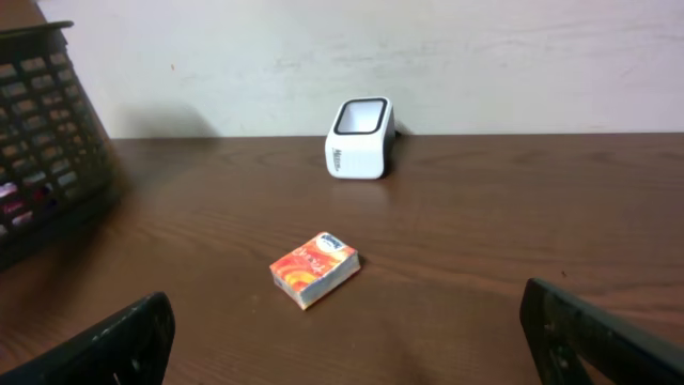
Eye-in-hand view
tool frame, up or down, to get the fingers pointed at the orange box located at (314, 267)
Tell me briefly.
It's down.
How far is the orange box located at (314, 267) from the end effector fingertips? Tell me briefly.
The orange box lies roughly 0.236m from the fingertips.
